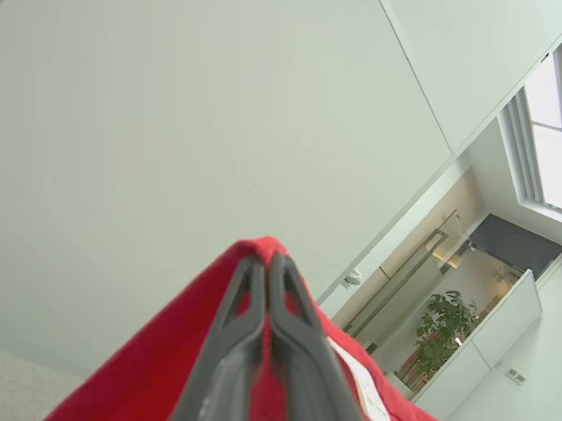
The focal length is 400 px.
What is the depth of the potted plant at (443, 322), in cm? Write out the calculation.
True span ~ 74.6 cm
Endpoints: (415, 357), (463, 299)
Apparent span = sqrt((463 - 415)**2 + (357 - 299)**2) = 75 px
Depth = focal length * true span / apparent span = 400 * 74.6 / 75 = 397.9 cm
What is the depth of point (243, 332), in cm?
7.8
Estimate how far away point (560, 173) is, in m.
2.740
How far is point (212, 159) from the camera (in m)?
0.769
